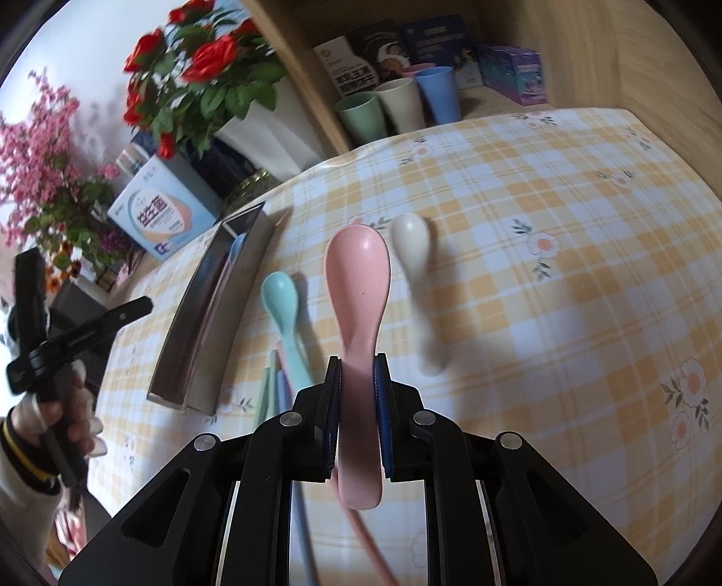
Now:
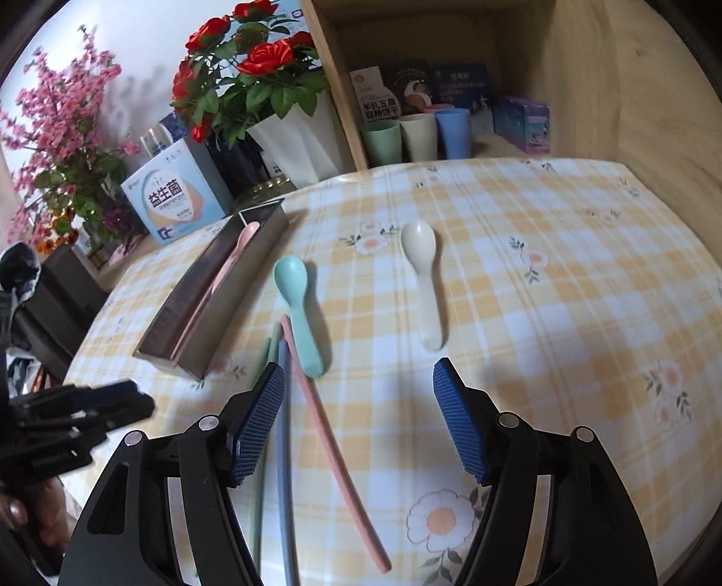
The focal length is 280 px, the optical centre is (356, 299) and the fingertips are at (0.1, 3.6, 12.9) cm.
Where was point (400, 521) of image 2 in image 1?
[406, 548]
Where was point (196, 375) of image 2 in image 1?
[208, 409]
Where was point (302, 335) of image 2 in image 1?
[295, 365]
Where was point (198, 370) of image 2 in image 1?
[209, 403]
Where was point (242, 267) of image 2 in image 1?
[232, 288]
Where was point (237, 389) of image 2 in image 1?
[246, 422]
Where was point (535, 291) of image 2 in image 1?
[546, 290]
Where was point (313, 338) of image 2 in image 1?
[306, 368]
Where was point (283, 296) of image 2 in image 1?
[274, 319]
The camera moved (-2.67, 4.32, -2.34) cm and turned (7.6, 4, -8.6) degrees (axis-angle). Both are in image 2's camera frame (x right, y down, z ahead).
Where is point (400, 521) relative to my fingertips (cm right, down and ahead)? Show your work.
Same point in image 1: (406, 548)
Lens distortion: too large to triangulate
Estimated depth ≈ 12.1 cm
Right of the camera ≈ 2.5 cm
Down from the camera ≈ 12.7 cm
From the fingertips = (right, down, depth) - fingertips = (2.5, 12.7, 12.1) - (0.1, 3.6, 12.9) = (2.4, 9.1, -0.8) cm
Between the fingers? no
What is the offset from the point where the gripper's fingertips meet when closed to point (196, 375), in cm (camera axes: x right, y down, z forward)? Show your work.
Same point in image 1: (208, 409)
Lens distortion: too large to triangulate
Estimated depth ≈ 22.9 cm
Right of the camera ≈ -15.3 cm
Down from the camera ≈ 7.2 cm
From the fingertips = (right, down, depth) - fingertips = (-15.3, 7.2, 22.9) - (0.1, 3.6, 12.9) = (-15.4, 3.6, 10.0) cm
Between the fingers? no
